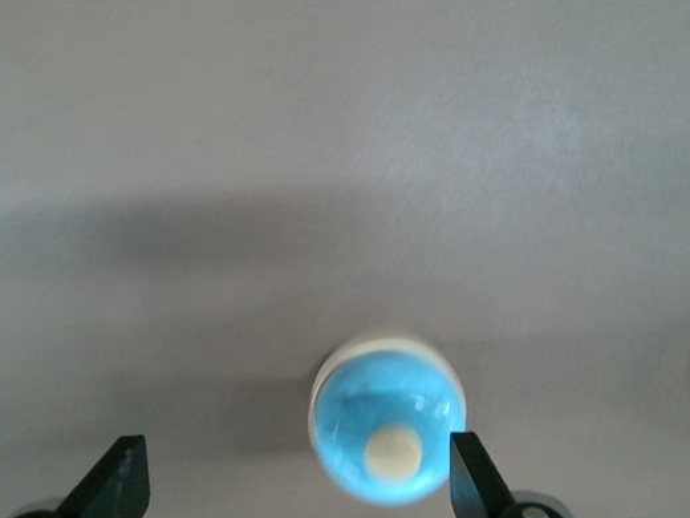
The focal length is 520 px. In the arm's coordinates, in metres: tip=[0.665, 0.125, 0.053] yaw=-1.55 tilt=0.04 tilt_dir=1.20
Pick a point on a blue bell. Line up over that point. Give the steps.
Blue bell: pixel (385, 431)
Going straight down, the gripper lands at: (309, 383)
Error right in the picture ≈ 0.029 m
Error up in the picture ≈ -0.005 m
Picture right, in the arm's axes = (cos(yaw), sin(yaw)) = (cos(-1.55), sin(-1.55)) = (0.021, -1.000)
Picture up, in the arm's axes = (-sin(yaw), cos(yaw)) = (1.000, 0.021)
Move = error right · picture right + error up · picture up = 0.029 · (0.021, -1.000) + (-0.005) · (1.000, 0.021) = (-0.004, -0.029) m
New position = tip + move = (0.665, 0.125) + (-0.004, -0.029) = (0.661, 0.096) m
Length of the move = √((-0.004)² + (-0.029)²) = 0.029 m
Lined up before moving (within 0.02 m)? 0.029 ≥ 0.02, so no
